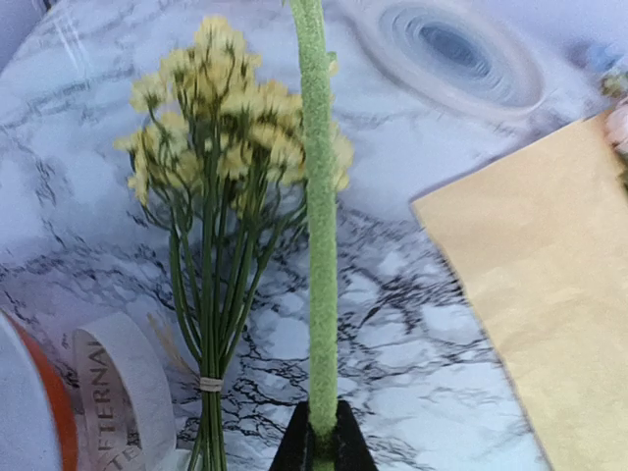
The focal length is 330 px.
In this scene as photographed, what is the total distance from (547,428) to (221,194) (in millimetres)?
240

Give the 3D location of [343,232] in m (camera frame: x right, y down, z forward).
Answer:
(0.013, -0.005, 0.179)

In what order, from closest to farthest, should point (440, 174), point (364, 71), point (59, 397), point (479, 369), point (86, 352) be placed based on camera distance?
point (59, 397) → point (86, 352) → point (479, 369) → point (440, 174) → point (364, 71)

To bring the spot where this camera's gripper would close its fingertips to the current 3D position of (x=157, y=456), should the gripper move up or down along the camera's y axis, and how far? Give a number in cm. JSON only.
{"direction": "down", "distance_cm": 3.7}

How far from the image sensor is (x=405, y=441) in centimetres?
14.5

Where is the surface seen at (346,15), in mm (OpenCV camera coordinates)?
(23, -199, 244)

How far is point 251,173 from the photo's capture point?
15.8 cm

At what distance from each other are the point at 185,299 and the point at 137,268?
0.119 feet

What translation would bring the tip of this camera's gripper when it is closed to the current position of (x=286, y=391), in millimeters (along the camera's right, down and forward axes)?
(-17, 18, 54)

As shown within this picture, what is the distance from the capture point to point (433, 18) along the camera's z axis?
26.0 centimetres

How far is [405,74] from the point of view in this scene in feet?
0.689

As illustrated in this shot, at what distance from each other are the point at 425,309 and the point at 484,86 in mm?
197

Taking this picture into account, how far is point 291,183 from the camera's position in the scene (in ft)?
0.604

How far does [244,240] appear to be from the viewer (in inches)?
6.30

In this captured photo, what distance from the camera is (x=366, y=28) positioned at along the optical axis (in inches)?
9.21

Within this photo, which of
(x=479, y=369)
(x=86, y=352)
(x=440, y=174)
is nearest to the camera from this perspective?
(x=86, y=352)

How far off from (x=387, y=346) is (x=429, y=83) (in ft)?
0.575

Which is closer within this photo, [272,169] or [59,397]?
[59,397]

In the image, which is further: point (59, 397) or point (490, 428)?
point (490, 428)

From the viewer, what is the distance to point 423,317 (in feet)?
0.556

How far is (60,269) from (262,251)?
0.389ft

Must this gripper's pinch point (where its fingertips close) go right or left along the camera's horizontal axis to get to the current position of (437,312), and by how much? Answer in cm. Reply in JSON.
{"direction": "right", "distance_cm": 6.3}

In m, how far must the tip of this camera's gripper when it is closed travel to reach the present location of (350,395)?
0.063

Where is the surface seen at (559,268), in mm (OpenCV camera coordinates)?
(171, 19, 194)

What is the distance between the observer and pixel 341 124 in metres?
0.206

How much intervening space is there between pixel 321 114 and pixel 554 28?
1.501ft

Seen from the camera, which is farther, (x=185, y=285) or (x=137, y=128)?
(x=137, y=128)
